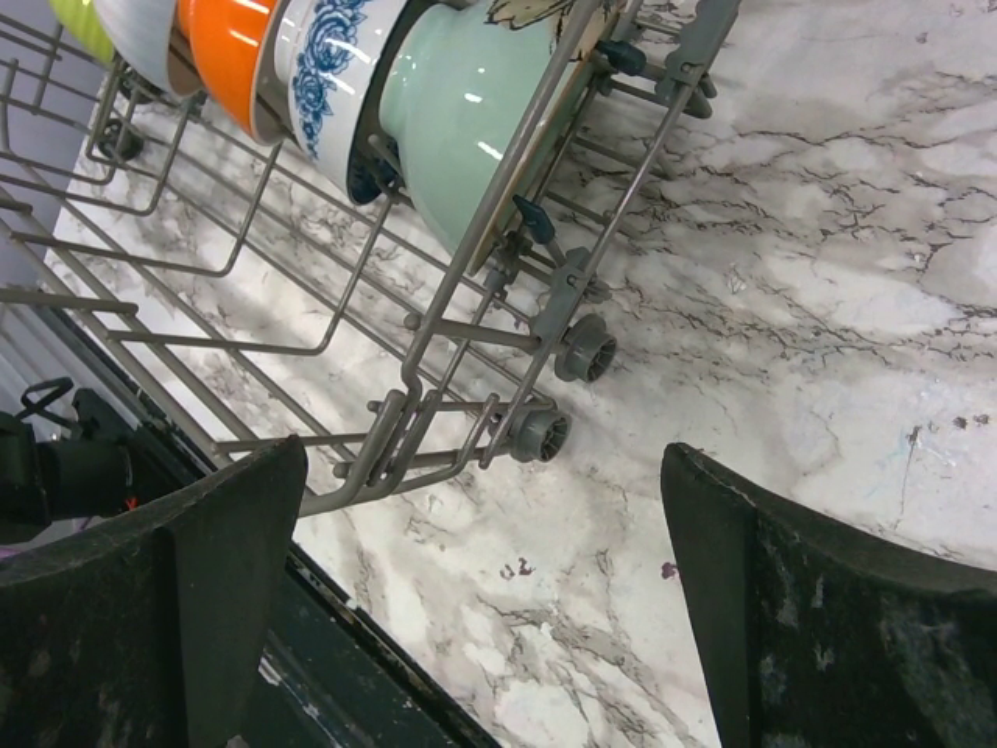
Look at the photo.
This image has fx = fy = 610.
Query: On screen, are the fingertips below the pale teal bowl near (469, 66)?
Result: Yes.
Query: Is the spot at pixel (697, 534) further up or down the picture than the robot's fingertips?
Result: The spot at pixel (697, 534) is further down in the picture.
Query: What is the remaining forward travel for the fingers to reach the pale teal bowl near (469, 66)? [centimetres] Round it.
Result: 13 centimetres more.
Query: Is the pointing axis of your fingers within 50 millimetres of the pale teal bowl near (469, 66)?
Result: yes
